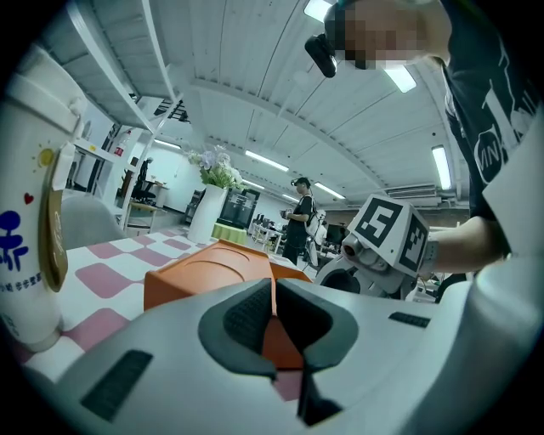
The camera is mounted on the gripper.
- the spot at 233,212 distance from the box at 209,272: 5048 millimetres.
- z offset the spot at 302,115 from the spot at 283,336: 1813 millimetres.
- camera depth of the box at 209,272: 155 millimetres.
- the spot at 163,288 depth value: 82 millimetres.
